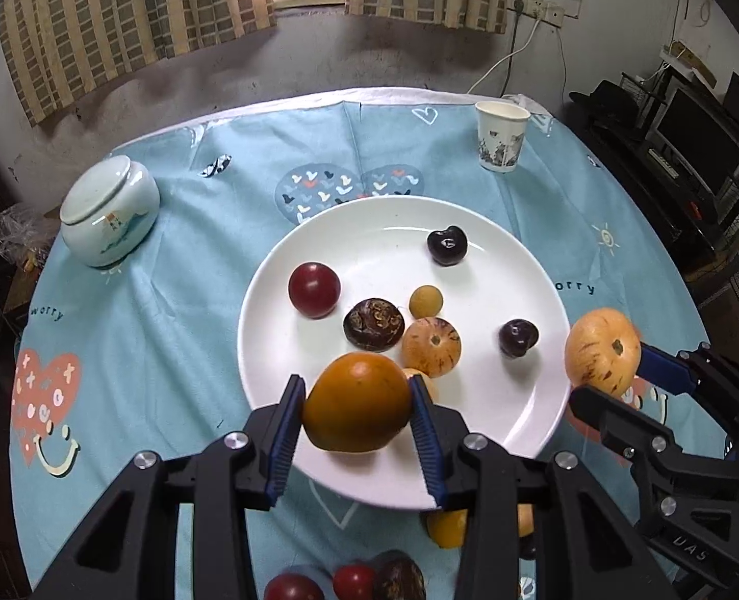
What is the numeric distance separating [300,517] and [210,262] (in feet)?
0.776

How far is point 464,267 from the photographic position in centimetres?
27.4

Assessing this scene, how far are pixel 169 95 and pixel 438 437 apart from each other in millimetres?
1103

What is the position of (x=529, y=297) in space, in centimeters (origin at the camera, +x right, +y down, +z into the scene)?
(14.0, -0.2, 25.0)

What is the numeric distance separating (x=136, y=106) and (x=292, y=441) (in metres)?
1.125

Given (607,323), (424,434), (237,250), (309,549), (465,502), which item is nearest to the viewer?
(465,502)

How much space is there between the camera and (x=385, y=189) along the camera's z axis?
0.335 meters

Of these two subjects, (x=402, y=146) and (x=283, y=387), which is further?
(x=402, y=146)

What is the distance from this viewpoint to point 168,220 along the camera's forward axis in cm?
30.3

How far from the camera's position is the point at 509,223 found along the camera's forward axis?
1.028 ft

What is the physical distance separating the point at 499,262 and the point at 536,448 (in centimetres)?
16.4

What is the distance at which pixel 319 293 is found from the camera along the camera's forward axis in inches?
8.73

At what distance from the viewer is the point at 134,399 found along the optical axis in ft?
0.657

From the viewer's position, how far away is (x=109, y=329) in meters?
0.229

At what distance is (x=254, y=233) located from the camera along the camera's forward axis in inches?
11.51

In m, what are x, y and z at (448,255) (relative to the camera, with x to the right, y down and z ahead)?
(0.068, -0.038, 0.260)

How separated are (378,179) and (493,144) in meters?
0.156

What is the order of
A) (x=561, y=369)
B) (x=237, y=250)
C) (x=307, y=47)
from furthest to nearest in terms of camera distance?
1. (x=307, y=47)
2. (x=237, y=250)
3. (x=561, y=369)

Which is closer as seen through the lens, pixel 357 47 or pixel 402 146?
pixel 402 146

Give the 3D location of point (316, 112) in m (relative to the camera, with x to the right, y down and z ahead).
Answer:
(-0.077, -0.286, 0.412)

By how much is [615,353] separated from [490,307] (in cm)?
15.1

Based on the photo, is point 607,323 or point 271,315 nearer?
point 607,323

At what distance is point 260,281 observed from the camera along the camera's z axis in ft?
0.755
